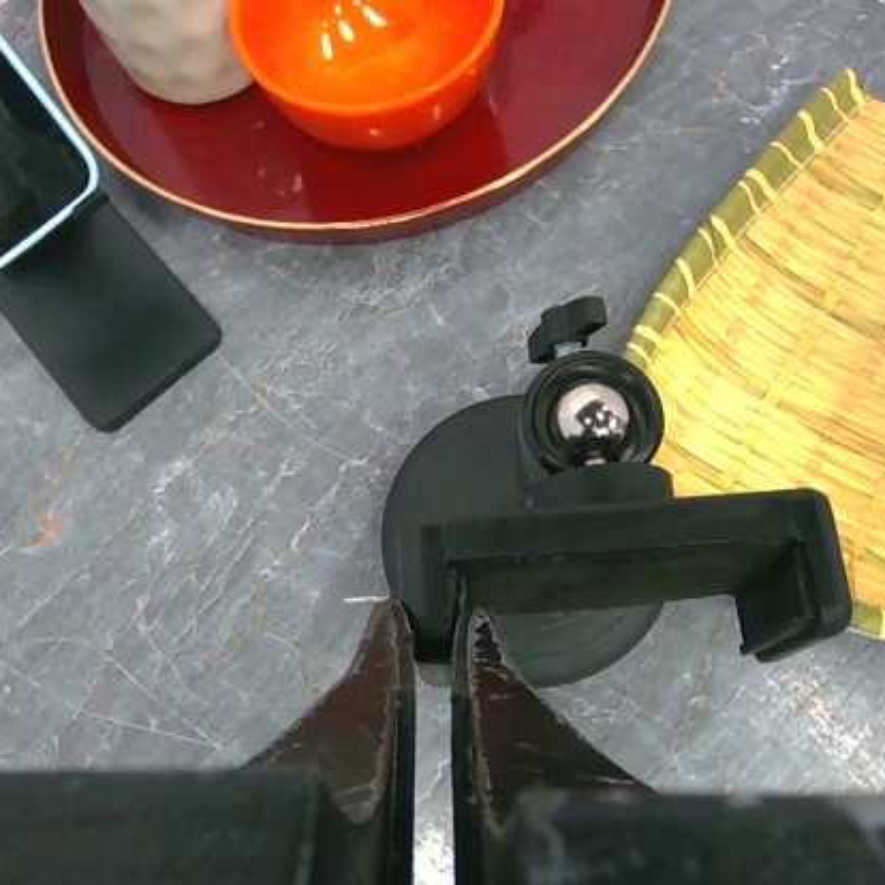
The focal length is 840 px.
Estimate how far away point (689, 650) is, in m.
0.32
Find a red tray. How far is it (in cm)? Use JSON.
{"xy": [231, 159], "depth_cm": 38.4}
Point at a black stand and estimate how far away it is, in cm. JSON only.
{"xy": [99, 308], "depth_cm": 37.1}
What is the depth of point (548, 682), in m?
0.32
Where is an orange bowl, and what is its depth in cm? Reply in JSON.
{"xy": [364, 73], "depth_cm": 35.7}
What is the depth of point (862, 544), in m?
0.31
